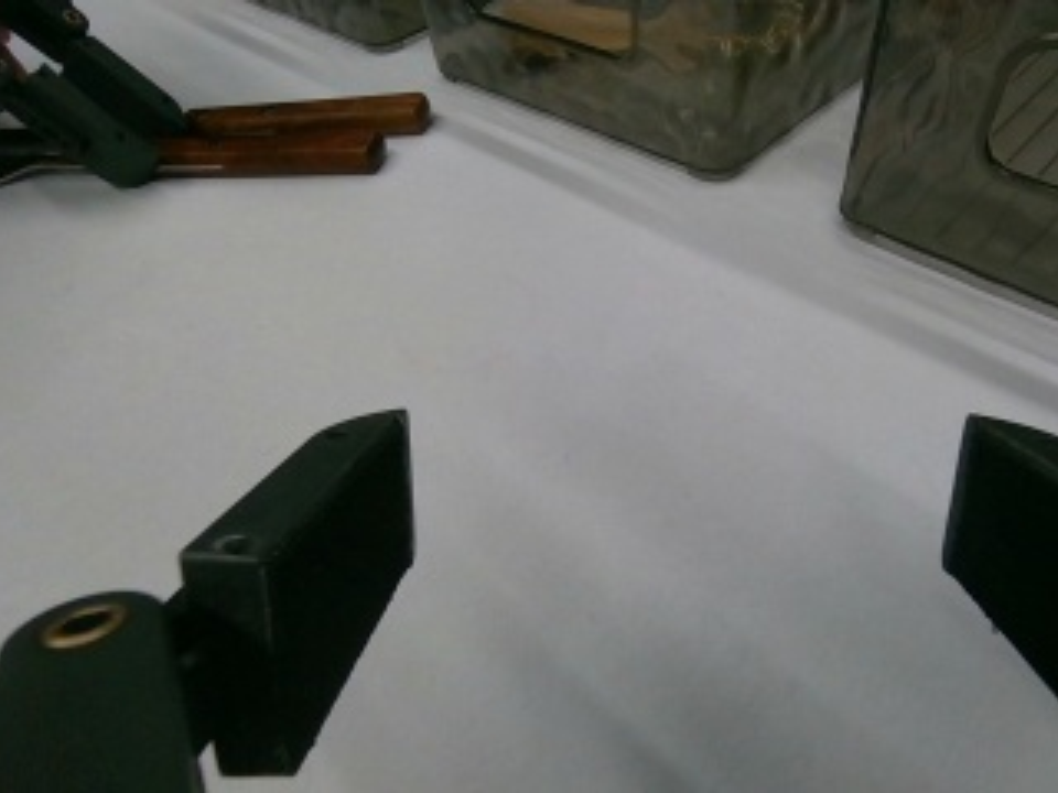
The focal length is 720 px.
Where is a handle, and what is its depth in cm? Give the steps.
Pixel: (342, 150)
Edge pixels: (159, 156), (381, 151)
Size in pixels = √((381 - 159)² + (156 - 151)²) = 222 px
Real size ≈ 8.3 cm
Depth = focal length × real size / size in pixels = 720 × 8.3 / 222 = 26.9 cm
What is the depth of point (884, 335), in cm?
18.1
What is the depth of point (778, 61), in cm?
21.9
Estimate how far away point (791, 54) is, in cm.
22.3
